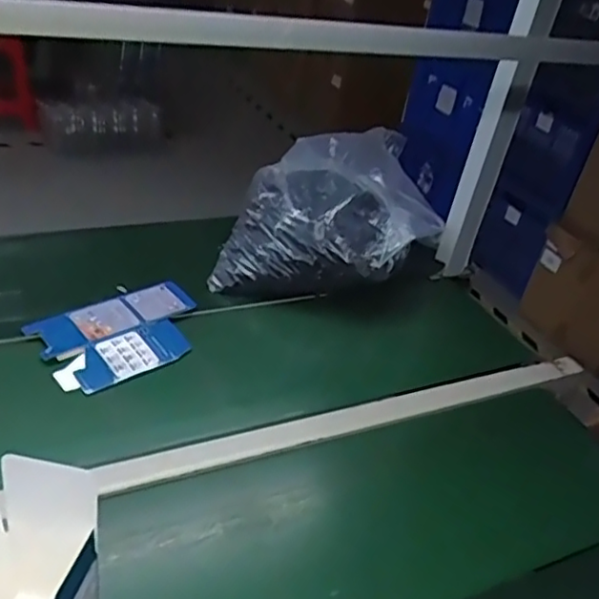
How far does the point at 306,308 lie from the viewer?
1055 millimetres

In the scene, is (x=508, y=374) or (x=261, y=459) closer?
(x=261, y=459)

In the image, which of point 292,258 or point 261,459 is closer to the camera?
point 261,459

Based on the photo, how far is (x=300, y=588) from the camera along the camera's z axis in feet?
2.158

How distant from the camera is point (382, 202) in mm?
1076

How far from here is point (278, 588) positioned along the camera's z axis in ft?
2.154

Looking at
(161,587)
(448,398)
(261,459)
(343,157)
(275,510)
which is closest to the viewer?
(161,587)

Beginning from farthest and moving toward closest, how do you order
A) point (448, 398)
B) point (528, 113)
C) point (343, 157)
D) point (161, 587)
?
1. point (528, 113)
2. point (343, 157)
3. point (448, 398)
4. point (161, 587)

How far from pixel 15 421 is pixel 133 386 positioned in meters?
0.144

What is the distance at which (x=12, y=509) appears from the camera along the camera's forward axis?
1.757 ft

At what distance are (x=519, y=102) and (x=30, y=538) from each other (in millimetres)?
913

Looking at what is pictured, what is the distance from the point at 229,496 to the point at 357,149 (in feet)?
2.145

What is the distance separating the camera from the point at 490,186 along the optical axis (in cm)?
109.9

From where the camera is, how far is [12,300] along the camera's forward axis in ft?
2.966

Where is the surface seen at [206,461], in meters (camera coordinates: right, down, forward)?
(-0.109, 0.190, 0.755)

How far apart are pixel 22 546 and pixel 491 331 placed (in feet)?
2.681

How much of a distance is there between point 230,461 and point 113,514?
14.9cm

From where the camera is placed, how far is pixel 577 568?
2.375 ft

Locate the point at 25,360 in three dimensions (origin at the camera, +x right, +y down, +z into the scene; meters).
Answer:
(-0.356, 0.079, 0.836)

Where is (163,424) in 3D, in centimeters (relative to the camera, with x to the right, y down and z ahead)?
(-17.7, 16.4, 84.0)

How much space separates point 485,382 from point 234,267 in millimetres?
429

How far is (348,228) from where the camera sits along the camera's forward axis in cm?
100.9

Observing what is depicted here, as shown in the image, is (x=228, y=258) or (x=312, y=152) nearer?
(x=228, y=258)
